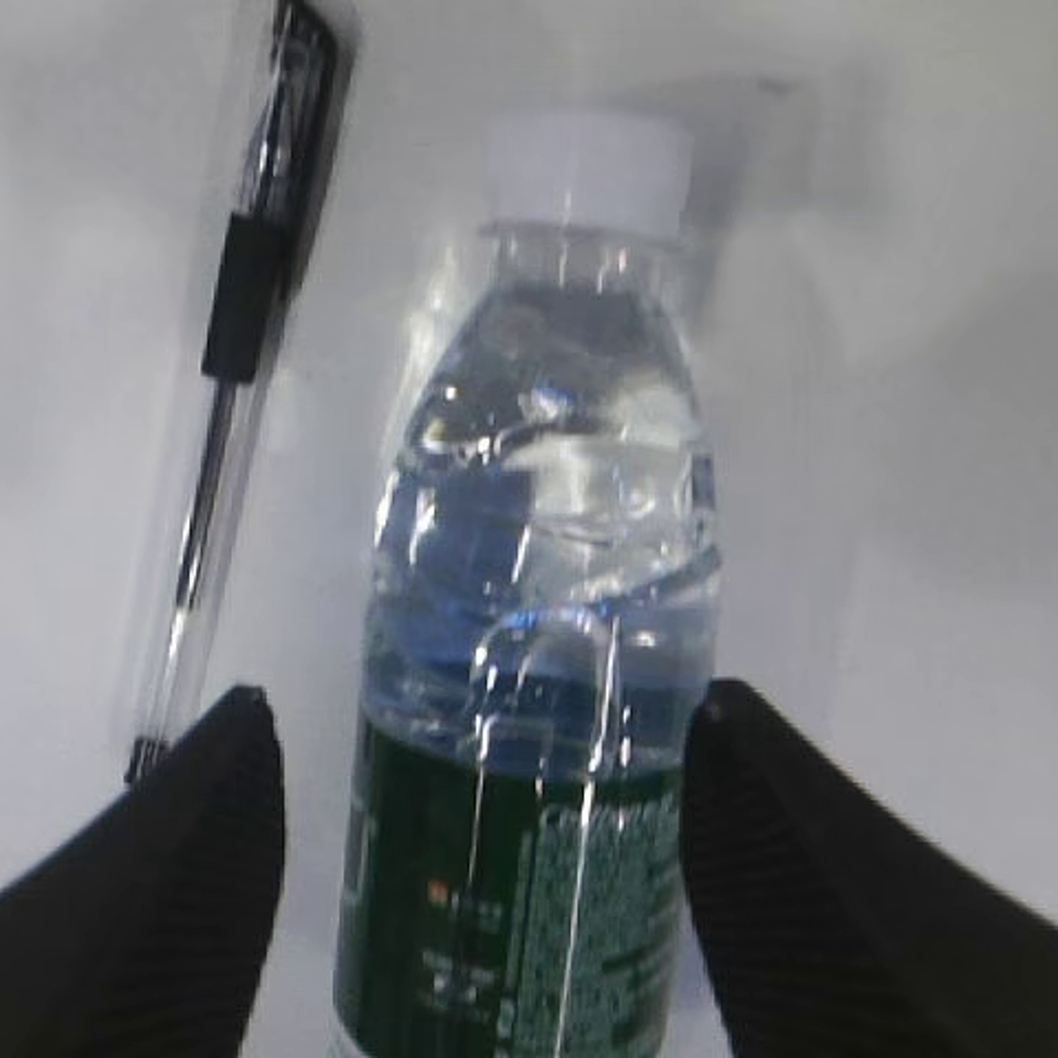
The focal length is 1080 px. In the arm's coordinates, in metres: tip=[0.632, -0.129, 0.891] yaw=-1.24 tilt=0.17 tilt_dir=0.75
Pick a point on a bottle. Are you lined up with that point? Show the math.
Bottle: pixel (543, 605)
Where the gripper would land: (489, 588)
Offset right in the picture ≈ 0.008 m
Offset up in the picture ≈ -0.003 m
Picture right, in the arm's axes = (cos(yaw), sin(yaw)) = (cos(-1.24), sin(-1.24)) = (0.325, -0.946)
Picture up, in the arm's axes = (-sin(yaw), cos(yaw)) = (0.946, 0.325)
Move = offset right · picture right + offset up · picture up = 0.008 · (0.325, -0.946) + (-0.003) · (0.946, 0.325) = (0.000, -0.009) m
Goal = tip + move = (0.632, -0.129) + (0.000, -0.009) = (0.632, -0.138) m
Length of the move = √(0.000² + (-0.009)²) = 0.009 m
Lined up (within 0.02 m)? 0.009 < 0.02, so yes
